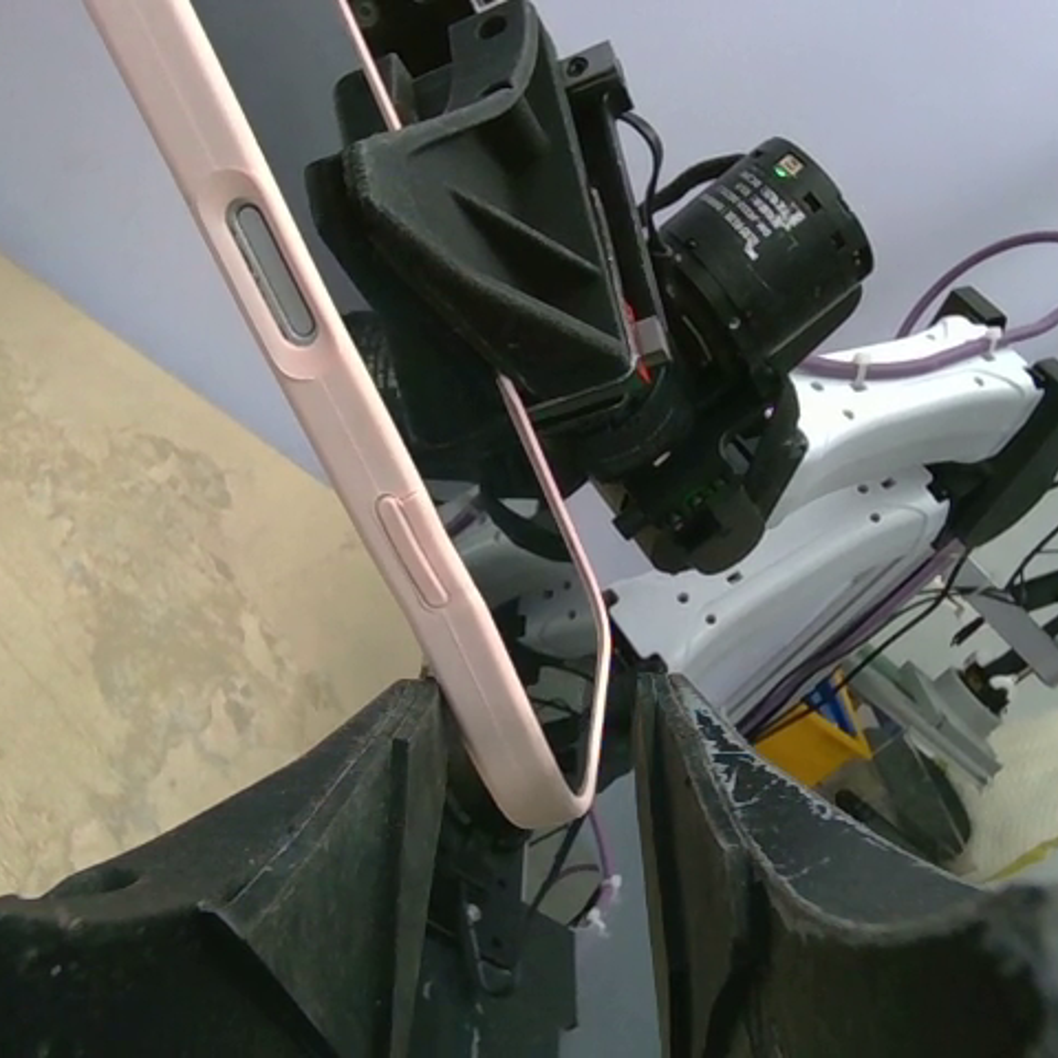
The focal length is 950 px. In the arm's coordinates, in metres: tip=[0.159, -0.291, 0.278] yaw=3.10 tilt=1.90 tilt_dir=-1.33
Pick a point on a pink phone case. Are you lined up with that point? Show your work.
Pink phone case: at (162, 49)
Spot straight below the gripper: (525, 718)
Offset right in the picture ≈ -0.089 m
Offset up in the picture ≈ -0.007 m (measured in the arm's xy plane; from this camera angle, the point appears above the landing spot)
Picture right, in the arm's axes = (cos(yaw), sin(yaw)) = (cos(3.10), sin(3.10)) = (-0.999, 0.042)
Picture up, in the arm's axes = (-sin(yaw), cos(yaw)) = (-0.042, -0.999)
Move = offset right × picture right + offset up × picture up = -0.089 × (-0.999, 0.042) + (-0.007) × (-0.042, -0.999) = (0.089, 0.003) m
Goal = tip + move = (0.159, -0.291) + (0.089, 0.003) = (0.248, -0.288) m
Length of the move = √(0.089² + 0.003²) = 0.089 m
Lined up (within 0.02 m)? 0.089 ≥ 0.02, so no
